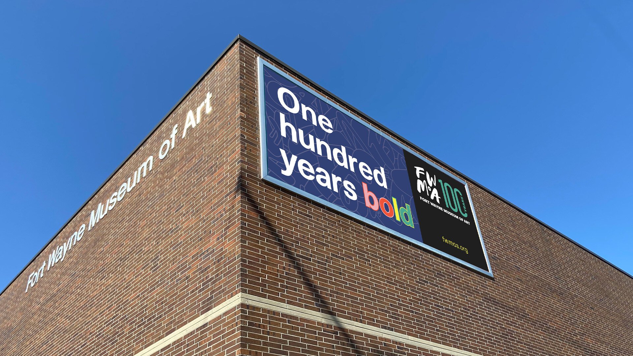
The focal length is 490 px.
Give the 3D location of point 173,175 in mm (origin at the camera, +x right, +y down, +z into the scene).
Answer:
(-2758, -48, 9445)

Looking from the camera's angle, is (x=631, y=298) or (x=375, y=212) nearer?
(x=375, y=212)

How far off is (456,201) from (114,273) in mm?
8282

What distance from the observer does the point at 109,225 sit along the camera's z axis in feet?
36.3

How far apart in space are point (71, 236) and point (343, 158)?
26.1 feet

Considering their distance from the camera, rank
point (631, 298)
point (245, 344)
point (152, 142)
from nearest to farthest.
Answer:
1. point (245, 344)
2. point (152, 142)
3. point (631, 298)

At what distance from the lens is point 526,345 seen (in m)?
11.4

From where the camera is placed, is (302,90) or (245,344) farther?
(302,90)

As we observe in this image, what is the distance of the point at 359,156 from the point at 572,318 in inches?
335

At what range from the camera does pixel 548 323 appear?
1263 cm

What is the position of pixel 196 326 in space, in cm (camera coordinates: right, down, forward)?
(-171, 212, 698)

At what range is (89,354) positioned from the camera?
9.36 m

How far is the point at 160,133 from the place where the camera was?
10883 mm

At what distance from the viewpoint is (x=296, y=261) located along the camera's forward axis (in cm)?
757

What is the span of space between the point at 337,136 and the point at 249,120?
223 cm

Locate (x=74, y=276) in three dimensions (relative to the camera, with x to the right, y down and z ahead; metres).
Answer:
(-5.69, 2.32, 11.49)

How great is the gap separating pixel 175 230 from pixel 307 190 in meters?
2.42

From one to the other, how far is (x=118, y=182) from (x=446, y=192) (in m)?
8.11

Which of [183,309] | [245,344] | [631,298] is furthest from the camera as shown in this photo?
[631,298]

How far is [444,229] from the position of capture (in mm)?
11422

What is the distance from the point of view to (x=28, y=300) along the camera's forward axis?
13703mm

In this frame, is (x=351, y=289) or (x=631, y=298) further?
(x=631, y=298)

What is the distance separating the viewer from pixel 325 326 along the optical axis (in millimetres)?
7324
